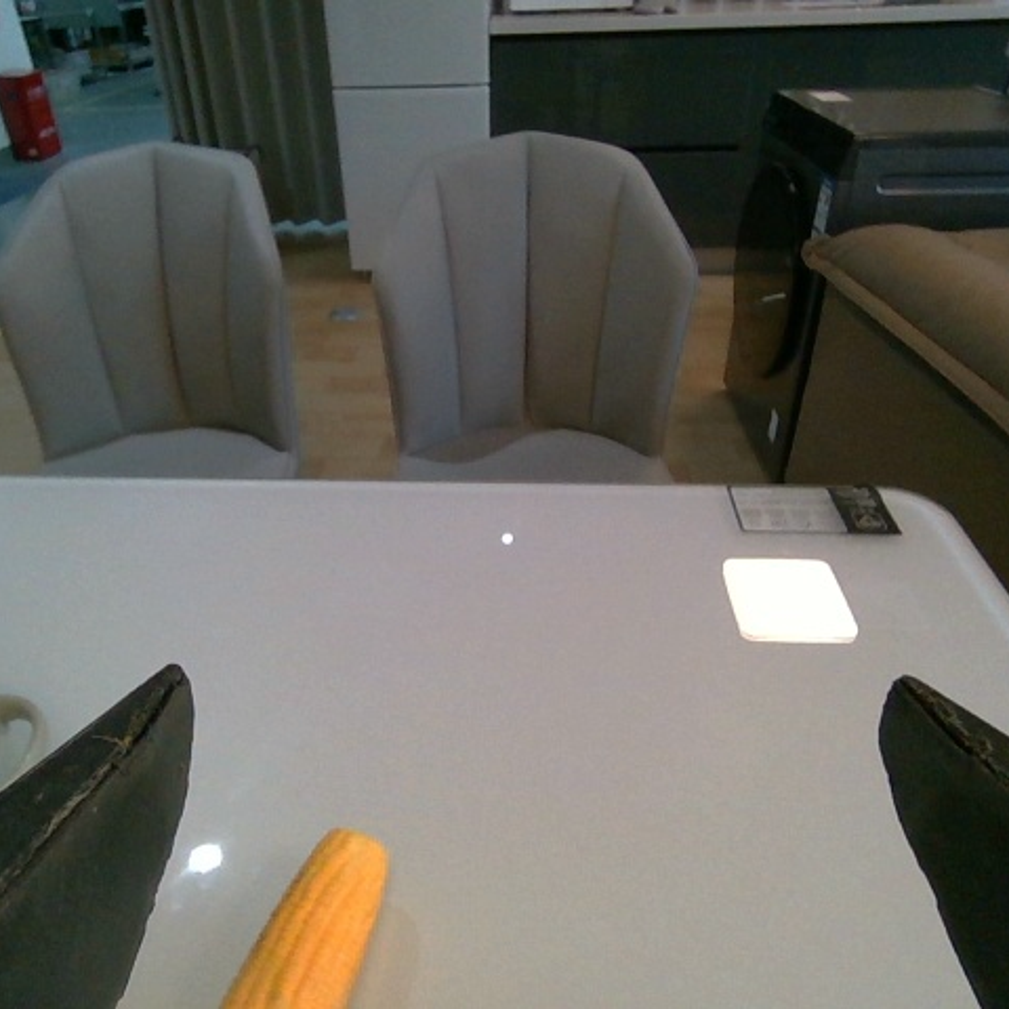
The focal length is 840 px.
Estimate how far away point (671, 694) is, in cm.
57.4
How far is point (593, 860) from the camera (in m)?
0.460
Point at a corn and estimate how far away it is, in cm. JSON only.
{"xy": [312, 923], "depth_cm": 36.9}
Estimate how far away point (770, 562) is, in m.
0.698
